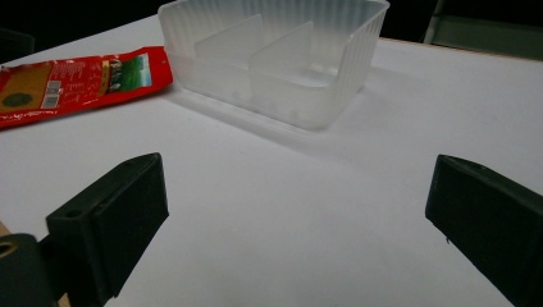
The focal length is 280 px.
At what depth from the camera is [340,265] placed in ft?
0.573

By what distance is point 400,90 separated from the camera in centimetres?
33.0

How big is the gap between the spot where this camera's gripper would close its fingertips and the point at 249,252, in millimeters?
95

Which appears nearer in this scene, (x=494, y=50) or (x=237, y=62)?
(x=237, y=62)

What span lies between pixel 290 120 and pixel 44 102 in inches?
11.72

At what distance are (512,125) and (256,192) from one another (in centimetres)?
26.0

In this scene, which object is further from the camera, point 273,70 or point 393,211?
point 273,70

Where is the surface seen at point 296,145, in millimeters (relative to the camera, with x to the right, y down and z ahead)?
(25, -9, 263)

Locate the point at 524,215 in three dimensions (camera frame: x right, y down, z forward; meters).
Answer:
(0.057, 0.014, 0.062)

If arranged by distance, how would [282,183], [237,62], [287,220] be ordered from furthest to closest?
[237,62]
[282,183]
[287,220]

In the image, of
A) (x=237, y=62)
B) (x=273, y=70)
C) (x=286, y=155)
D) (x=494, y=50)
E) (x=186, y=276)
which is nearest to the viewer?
(x=186, y=276)

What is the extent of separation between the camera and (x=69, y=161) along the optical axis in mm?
262

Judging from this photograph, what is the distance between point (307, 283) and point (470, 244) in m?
0.111

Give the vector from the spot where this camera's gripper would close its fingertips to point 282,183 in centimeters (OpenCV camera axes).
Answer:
(0.1, 1.6, 11.6)

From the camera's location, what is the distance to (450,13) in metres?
1.385

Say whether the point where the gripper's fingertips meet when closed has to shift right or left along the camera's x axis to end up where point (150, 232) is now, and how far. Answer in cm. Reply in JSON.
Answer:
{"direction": "left", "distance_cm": 4.4}

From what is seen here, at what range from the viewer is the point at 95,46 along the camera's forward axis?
1.646 feet

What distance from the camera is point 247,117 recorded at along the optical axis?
0.302 m

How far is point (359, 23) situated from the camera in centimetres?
31.7

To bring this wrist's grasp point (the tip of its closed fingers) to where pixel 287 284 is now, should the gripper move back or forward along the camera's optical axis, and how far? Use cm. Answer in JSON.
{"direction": "forward", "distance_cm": 5.6}

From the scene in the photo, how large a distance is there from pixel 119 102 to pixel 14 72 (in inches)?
7.42

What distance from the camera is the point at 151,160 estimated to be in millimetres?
84

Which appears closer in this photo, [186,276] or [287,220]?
[186,276]

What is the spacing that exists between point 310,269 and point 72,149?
25.8 centimetres

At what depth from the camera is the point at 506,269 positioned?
6.6 centimetres

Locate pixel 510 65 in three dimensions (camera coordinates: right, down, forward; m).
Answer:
(0.317, -0.117, 0.364)

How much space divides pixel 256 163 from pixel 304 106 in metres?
0.068
